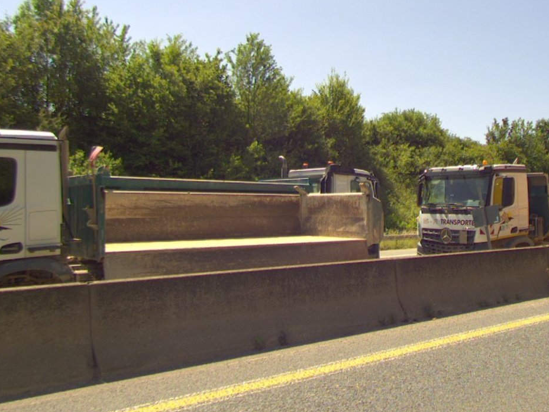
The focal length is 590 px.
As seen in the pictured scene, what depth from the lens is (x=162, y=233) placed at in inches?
504

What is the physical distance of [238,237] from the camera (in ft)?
44.3

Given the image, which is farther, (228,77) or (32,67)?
(228,77)

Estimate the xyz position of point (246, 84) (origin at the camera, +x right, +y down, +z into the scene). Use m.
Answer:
(-1.72, -7.53, 38.02)

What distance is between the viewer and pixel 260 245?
445 inches

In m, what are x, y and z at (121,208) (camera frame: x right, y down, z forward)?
(-3.06, 0.04, 12.27)

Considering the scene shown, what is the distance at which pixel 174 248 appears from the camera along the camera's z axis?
10279 mm

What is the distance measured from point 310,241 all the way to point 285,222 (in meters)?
2.70

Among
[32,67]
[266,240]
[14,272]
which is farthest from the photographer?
[32,67]

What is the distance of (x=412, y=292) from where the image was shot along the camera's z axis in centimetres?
786

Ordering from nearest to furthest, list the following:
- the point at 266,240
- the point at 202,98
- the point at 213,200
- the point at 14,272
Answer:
1. the point at 14,272
2. the point at 266,240
3. the point at 213,200
4. the point at 202,98

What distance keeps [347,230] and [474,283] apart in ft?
16.5

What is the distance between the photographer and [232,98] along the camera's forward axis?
120 ft

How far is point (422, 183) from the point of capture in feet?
51.0

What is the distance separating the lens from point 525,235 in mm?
14244

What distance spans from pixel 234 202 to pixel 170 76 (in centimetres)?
2842

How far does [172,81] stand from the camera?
35377 millimetres

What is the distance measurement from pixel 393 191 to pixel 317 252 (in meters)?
32.8

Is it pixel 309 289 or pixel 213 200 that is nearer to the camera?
pixel 309 289

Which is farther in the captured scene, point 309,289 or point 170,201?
point 170,201

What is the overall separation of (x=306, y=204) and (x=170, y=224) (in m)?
3.59

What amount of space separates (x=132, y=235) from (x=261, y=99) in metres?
25.9

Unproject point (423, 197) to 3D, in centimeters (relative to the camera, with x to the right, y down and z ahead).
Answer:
(395, -22, 1524)
